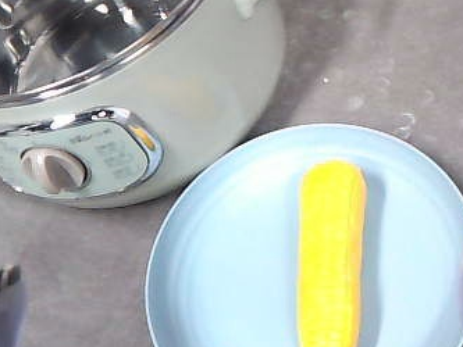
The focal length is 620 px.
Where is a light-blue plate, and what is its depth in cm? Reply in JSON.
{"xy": [225, 250], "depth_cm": 41.5}
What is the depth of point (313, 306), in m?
0.340
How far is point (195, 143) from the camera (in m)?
0.412
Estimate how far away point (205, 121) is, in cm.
40.6
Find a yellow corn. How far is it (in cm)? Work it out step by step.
Location: (334, 185)
Edges: (299, 270), (360, 273)
Span in pixels = sqrt((360 - 299)^2 + (273 - 270)^2) = 61 px
Real span ≈ 3.4 cm
Distance from the camera = focal length * real span / span in pixels = 620 * 3.4 / 61 = 34.6 cm
